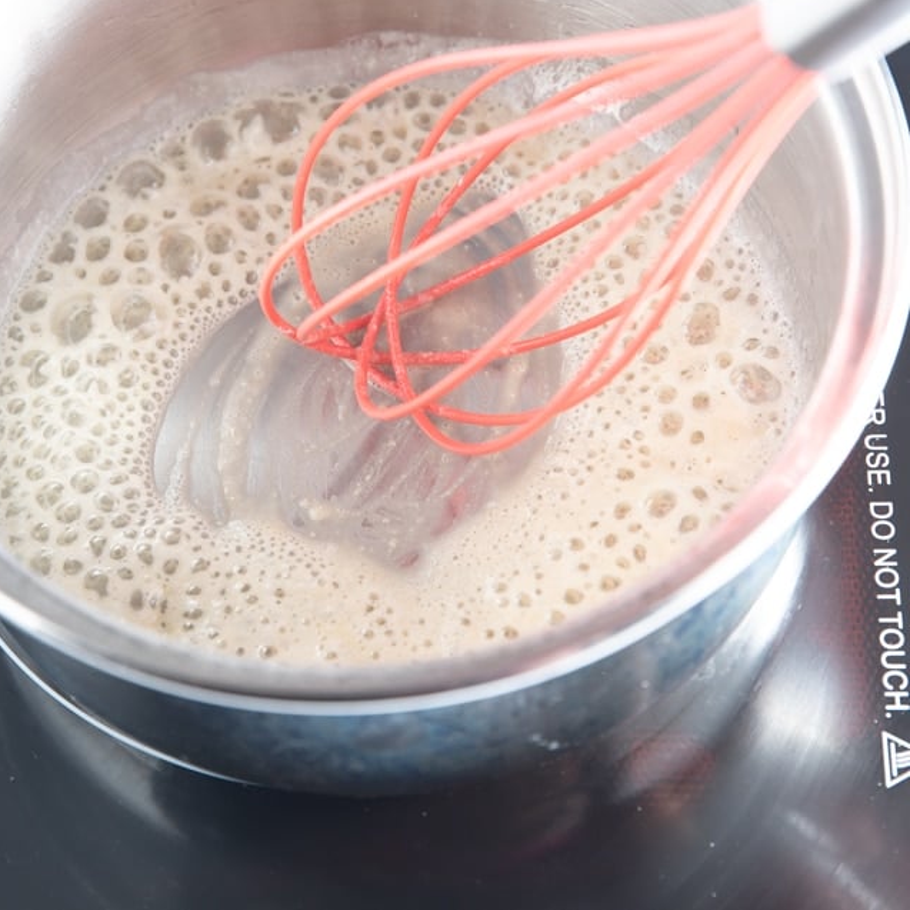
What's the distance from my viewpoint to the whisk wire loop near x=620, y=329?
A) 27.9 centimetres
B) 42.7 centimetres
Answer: B) 42.7 centimetres
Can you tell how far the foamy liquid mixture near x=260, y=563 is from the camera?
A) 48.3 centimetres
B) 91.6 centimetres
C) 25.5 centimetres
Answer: A) 48.3 centimetres
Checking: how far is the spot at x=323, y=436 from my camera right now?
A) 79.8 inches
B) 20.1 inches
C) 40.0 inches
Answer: B) 20.1 inches
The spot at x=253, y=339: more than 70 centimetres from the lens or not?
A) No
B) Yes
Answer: A) No
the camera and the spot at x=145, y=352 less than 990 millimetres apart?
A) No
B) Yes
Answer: B) Yes
